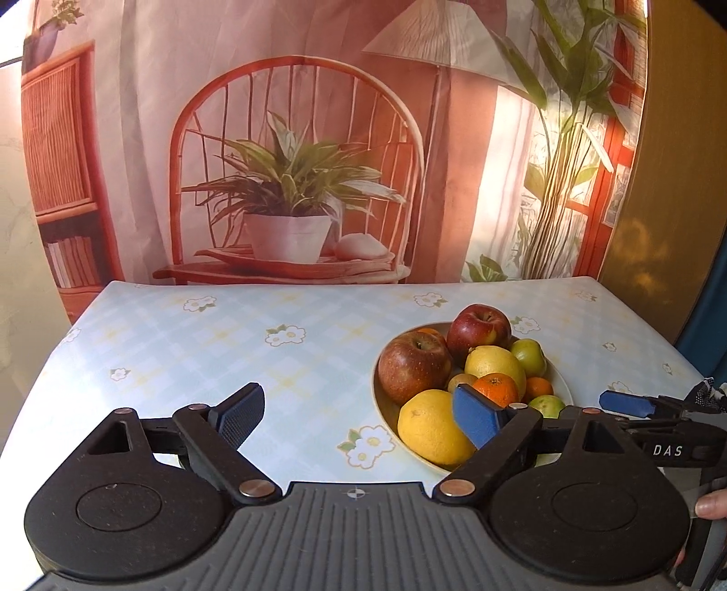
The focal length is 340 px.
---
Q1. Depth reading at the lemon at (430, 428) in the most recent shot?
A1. Depth: 21.2 centimeters.

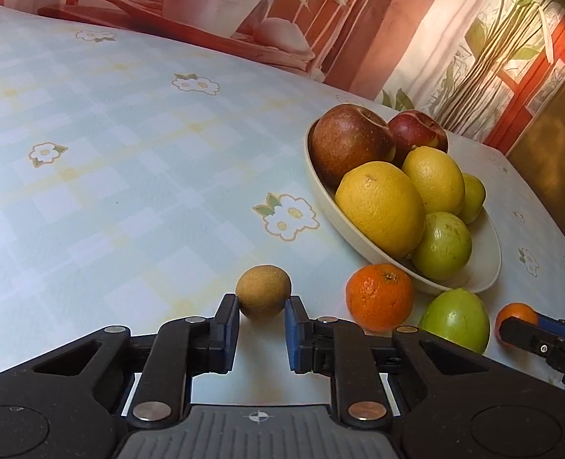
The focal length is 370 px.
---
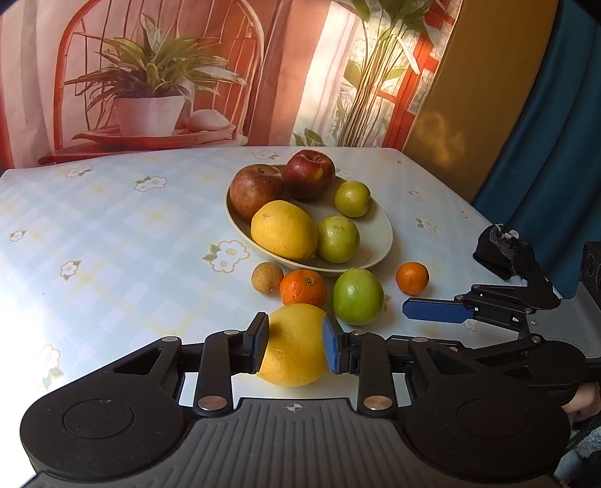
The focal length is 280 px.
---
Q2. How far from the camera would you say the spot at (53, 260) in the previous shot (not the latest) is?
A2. It's about 14.5 centimeters away.

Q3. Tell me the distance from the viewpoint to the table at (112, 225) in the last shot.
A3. That's 24.5 centimeters.

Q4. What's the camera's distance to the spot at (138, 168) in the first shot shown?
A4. The spot at (138, 168) in the first shot shown sits about 40.3 centimeters away.

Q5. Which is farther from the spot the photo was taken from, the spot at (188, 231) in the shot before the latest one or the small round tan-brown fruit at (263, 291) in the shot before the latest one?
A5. The spot at (188, 231) in the shot before the latest one is deeper.

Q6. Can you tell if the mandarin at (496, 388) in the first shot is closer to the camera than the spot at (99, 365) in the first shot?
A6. yes

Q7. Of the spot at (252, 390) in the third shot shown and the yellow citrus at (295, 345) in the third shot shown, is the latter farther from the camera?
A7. no

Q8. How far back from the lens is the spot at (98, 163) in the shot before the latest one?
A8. Roughly 19.3 centimeters from the viewpoint.

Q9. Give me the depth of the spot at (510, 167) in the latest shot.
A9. Estimated at 63.1 centimeters.

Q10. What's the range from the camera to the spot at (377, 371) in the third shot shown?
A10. It's about 7.5 centimeters away.

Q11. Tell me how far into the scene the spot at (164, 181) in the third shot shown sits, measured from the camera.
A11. 31.9 centimeters or so.

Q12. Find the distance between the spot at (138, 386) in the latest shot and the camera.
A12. I'd estimate 6.0 centimeters.

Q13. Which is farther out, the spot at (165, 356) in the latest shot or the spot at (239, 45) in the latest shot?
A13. I'd go with the spot at (239, 45) in the latest shot.

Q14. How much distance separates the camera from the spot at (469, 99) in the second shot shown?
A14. I'd say 59.0 centimeters.

